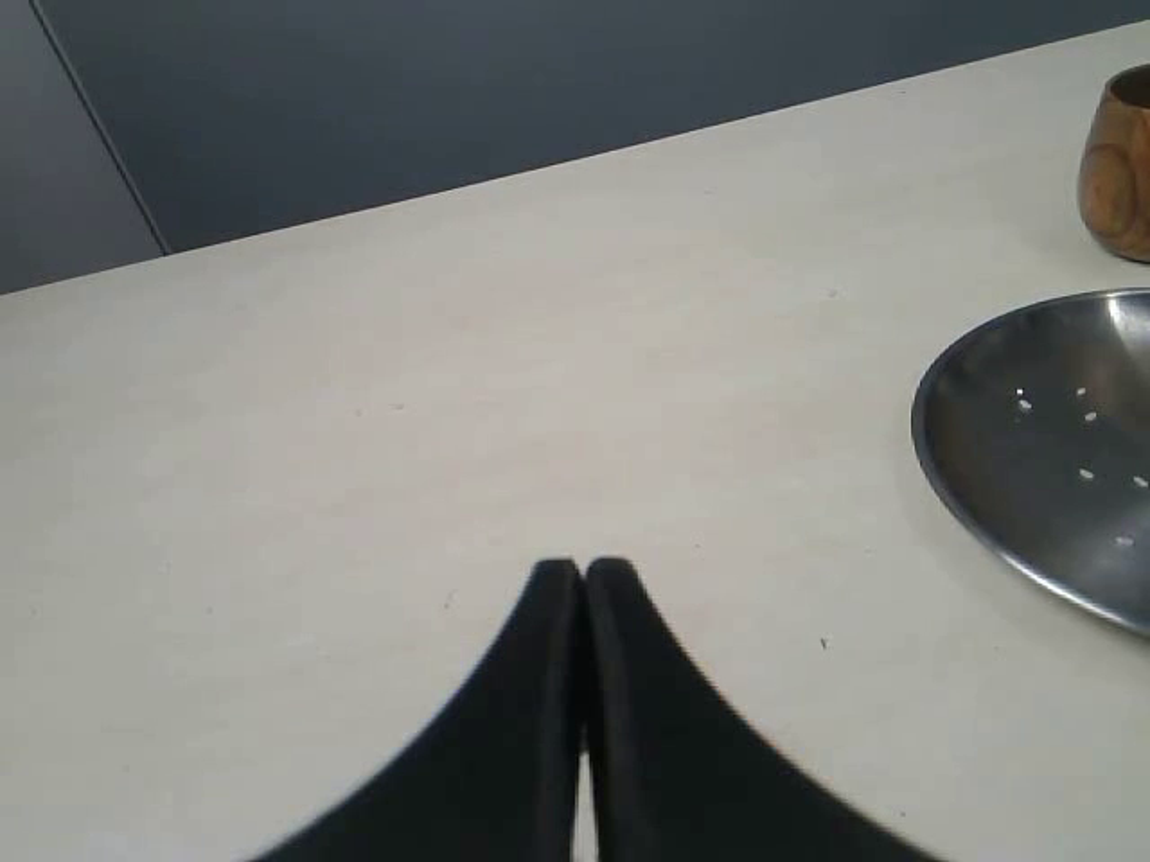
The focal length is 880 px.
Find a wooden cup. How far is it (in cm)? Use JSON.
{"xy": [1116, 160], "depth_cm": 40.2}
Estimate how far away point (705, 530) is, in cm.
34.1
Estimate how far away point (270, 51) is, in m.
0.809
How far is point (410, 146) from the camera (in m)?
0.869
